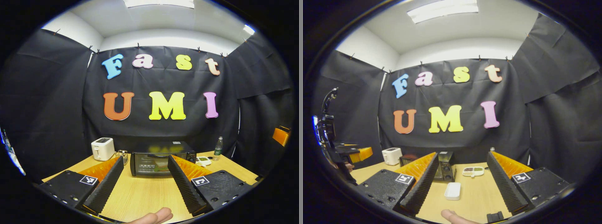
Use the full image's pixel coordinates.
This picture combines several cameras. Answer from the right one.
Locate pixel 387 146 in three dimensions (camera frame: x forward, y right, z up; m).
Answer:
(1.037, -0.857, -0.502)

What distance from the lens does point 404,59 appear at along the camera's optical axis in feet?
5.669

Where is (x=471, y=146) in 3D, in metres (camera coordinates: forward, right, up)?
(0.907, 0.179, -0.380)

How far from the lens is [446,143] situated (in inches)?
37.52

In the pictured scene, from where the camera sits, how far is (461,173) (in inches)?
24.21

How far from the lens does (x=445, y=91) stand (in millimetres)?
1074

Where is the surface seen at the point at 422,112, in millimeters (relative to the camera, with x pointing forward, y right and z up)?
(1059, -333, -13)

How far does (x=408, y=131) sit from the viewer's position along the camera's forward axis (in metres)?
1.021

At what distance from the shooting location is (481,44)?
4.900ft

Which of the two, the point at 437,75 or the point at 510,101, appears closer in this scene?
the point at 510,101

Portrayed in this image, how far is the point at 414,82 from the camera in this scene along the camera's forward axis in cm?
115.1

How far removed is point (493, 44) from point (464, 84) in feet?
4.809

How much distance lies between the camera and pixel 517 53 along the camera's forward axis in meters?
0.843

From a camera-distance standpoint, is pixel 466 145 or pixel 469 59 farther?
pixel 469 59

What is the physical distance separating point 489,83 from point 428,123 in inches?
32.51

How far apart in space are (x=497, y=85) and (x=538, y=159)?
39.66 inches

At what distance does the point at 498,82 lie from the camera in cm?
100.5

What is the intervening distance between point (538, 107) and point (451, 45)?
1947mm

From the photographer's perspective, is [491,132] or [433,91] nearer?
[491,132]

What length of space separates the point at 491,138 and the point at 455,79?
821mm

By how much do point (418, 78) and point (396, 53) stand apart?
1583mm
